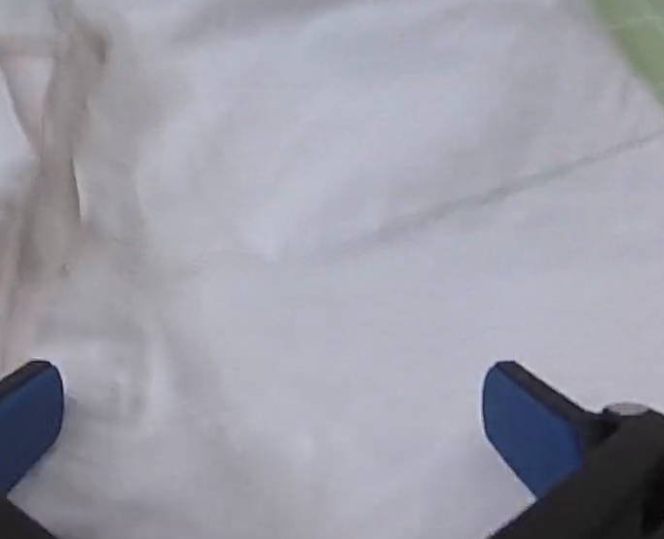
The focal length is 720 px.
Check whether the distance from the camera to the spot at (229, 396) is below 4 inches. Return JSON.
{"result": false}
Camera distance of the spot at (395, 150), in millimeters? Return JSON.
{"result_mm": 238}
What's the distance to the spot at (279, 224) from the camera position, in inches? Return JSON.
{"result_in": 9.2}
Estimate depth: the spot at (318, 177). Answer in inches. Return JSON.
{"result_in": 9.5}
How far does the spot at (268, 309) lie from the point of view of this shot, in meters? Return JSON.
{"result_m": 0.219}
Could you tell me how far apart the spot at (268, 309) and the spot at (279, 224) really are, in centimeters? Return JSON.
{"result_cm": 3.1}
